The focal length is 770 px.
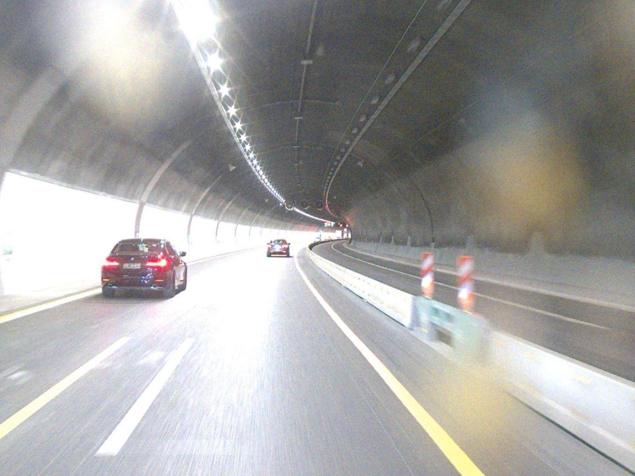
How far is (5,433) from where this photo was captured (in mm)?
5904

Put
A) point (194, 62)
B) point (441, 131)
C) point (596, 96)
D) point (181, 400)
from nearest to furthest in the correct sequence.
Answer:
point (181, 400), point (596, 96), point (194, 62), point (441, 131)

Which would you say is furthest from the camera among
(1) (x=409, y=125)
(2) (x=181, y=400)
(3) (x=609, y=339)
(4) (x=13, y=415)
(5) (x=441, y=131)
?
(1) (x=409, y=125)

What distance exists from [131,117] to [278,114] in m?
17.0

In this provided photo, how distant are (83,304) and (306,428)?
12291 millimetres

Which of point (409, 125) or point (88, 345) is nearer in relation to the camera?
point (88, 345)

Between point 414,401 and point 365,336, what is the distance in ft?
15.7

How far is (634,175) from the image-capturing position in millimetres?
21086

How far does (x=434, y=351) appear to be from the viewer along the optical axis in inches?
424

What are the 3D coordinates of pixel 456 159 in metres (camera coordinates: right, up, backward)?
(6.48, 3.51, -36.20)

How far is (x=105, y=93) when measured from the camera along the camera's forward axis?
22.3 m

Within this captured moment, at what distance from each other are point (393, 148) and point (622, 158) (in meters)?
24.3

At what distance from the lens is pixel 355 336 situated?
40.3 feet

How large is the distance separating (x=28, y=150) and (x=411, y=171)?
30618mm

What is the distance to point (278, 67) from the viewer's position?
30.8m

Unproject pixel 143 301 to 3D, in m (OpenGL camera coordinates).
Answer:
(-4.15, -1.45, -18.13)

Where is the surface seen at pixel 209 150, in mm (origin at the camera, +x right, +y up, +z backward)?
(-6338, 4878, -44712)

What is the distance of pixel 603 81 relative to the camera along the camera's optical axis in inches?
768

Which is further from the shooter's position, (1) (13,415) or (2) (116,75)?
(2) (116,75)

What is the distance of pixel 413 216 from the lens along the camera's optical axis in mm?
56125

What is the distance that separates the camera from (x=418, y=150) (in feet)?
134

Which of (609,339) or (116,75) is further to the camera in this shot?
(116,75)

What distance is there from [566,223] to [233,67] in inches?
515
